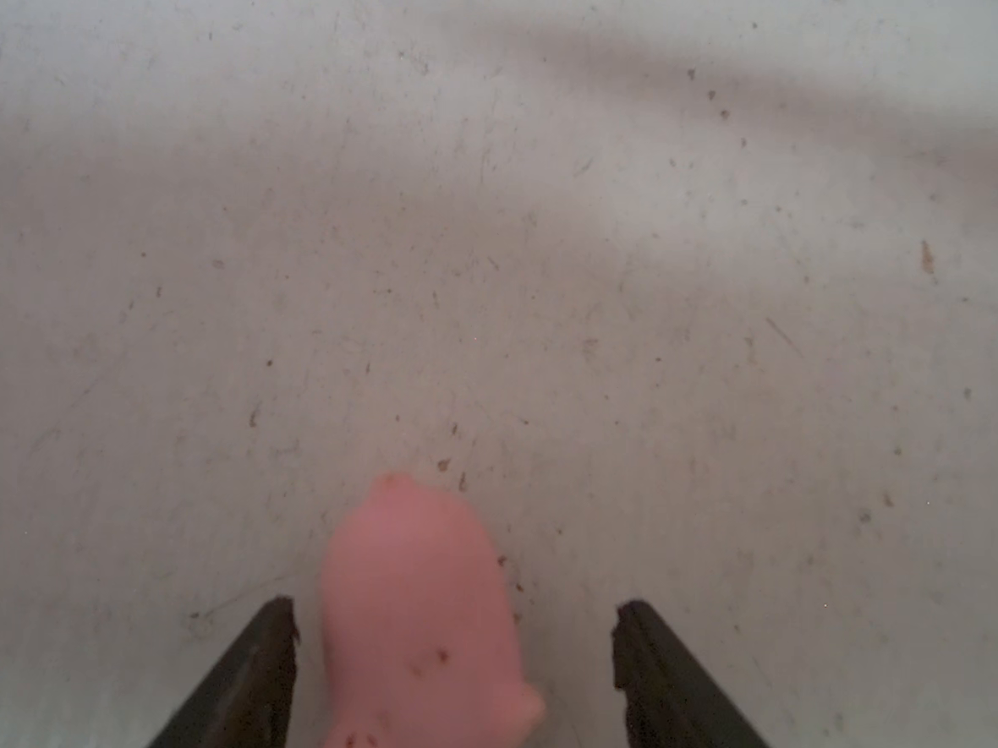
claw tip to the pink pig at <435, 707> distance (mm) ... 14
